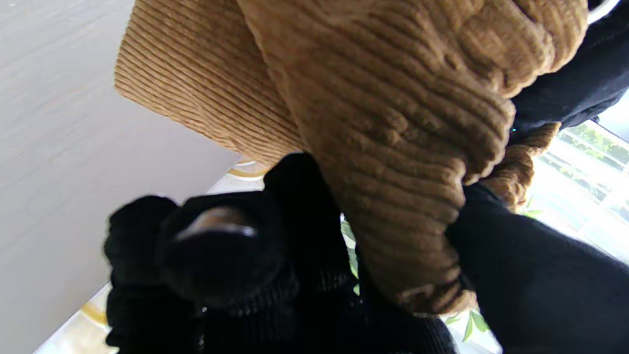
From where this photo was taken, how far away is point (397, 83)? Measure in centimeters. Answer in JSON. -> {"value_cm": 8.4}
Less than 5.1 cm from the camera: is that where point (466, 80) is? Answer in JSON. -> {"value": false}
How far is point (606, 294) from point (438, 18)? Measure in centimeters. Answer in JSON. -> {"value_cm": 6.9}
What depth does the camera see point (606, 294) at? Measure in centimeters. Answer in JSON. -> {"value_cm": 6.0}
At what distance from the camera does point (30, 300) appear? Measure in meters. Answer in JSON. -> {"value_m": 0.337}
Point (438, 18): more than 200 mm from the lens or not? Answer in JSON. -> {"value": false}
